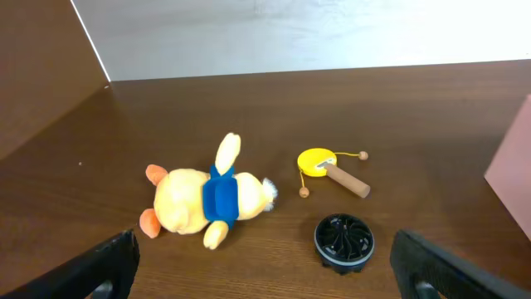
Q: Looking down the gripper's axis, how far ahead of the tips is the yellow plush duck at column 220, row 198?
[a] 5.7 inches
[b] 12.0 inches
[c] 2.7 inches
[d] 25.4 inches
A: a
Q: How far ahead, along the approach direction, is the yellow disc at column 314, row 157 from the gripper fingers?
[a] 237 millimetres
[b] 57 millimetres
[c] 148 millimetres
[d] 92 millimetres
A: a
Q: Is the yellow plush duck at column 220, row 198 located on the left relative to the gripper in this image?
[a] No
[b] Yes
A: b
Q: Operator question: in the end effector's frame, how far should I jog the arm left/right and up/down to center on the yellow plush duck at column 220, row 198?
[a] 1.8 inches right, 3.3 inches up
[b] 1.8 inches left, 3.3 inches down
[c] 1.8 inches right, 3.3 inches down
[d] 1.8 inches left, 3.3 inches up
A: b
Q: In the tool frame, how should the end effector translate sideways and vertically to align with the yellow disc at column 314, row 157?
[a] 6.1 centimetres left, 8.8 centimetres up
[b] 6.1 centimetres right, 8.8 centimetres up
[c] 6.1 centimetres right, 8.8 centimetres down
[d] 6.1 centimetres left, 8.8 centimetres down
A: c
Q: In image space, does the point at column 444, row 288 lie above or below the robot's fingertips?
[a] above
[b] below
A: b
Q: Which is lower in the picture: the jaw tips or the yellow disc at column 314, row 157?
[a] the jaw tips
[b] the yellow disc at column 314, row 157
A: a
